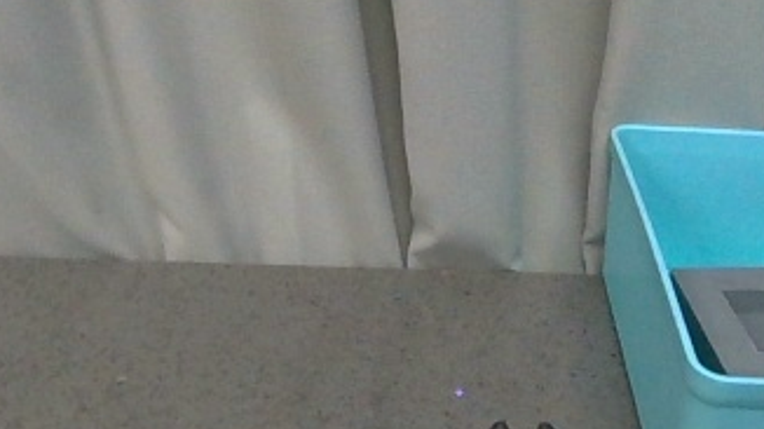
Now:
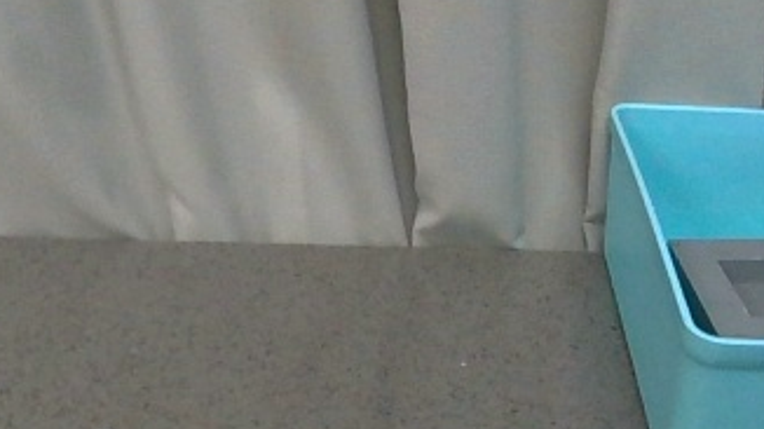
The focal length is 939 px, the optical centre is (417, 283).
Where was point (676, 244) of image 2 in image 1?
[678, 274]
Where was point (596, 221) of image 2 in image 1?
[595, 243]
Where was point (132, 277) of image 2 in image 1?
[120, 299]
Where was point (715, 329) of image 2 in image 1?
[721, 365]
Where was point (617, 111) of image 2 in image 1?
[618, 132]
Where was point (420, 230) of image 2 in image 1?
[415, 252]
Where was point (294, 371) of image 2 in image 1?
[285, 399]
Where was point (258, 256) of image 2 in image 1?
[250, 277]
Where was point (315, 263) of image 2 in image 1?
[308, 285]
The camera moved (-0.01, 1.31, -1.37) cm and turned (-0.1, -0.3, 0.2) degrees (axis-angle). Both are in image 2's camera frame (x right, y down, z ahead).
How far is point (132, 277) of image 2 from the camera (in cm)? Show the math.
Match in image 1: (120, 299)
Lens distortion: small
Without the rotation = (120, 299) rotated by (0.1, 0.3, -0.2) degrees = (125, 298)
Parallax in y = 298 - 277 = 21 px
Pixels from centre = 298 - 283 = 15 px
Depth = (focal length × move down - pixels from centre × move ahead) / parallax = (939 × 1.31 - 15 × (-1.37)) / 21 = (1230.09 - (-20.55)) / 21 = 1250.64 / 21 = 59.6 cm
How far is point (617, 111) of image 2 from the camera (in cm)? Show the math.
Match in image 1: (618, 132)
Lens distortion: small
Without the rotation = (618, 132) rotated by (0.1, 0.3, -0.2) degrees = (623, 129)
Parallax in y = 129 - 111 = 18 px
Pixels from centre = 129 - 283 = -154 px
Depth = (focal length × move down - pixels from centre × move ahead) / parallax = (939 × 1.31 - (-154) × (-1.37)) / 18 = (1230.09 - 210.98) / 18 = 1019.11 / 18 = 56.6 cm
